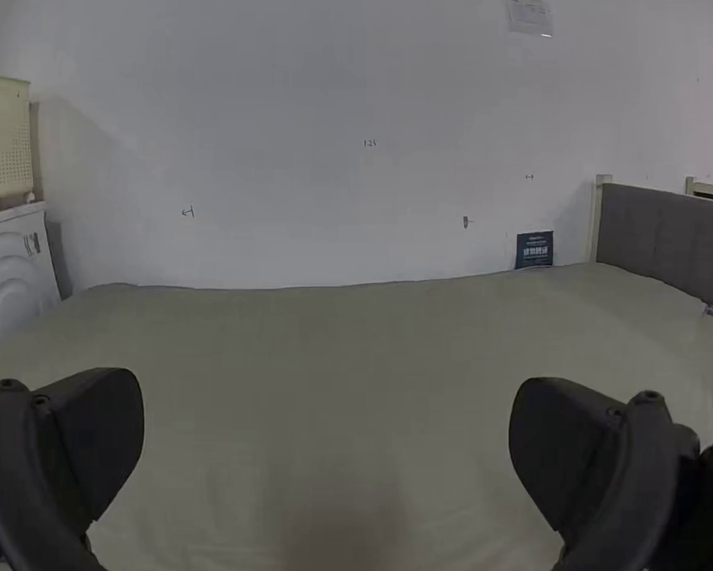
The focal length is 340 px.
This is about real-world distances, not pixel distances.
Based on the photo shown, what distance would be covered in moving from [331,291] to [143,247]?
72.4 centimetres

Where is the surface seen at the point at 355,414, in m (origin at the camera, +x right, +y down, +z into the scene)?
(0.001, 0.219, 0.555)

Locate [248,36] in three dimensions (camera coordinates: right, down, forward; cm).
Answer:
(-35.4, -81.4, 87.7)

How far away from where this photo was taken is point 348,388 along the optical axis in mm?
623

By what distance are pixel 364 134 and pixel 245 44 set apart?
1.700 feet

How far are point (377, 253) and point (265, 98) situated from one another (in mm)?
651

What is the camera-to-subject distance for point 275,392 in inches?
23.85

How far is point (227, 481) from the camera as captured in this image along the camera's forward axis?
1.339 feet

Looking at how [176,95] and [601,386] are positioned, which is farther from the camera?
[176,95]

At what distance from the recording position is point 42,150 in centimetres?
90.7

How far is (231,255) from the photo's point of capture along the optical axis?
113.3 centimetres

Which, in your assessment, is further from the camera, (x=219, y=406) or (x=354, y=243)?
(x=354, y=243)

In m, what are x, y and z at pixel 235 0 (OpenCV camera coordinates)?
(-0.406, -0.953, 0.820)

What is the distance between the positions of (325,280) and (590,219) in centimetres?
112.0

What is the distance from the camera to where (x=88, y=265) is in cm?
109.7

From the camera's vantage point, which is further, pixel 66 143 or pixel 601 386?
pixel 66 143

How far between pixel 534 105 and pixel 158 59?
4.585 feet

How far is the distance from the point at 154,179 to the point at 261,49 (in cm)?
59.4

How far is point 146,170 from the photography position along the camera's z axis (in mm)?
1000

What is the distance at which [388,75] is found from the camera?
38.23 inches

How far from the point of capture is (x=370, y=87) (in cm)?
98.1
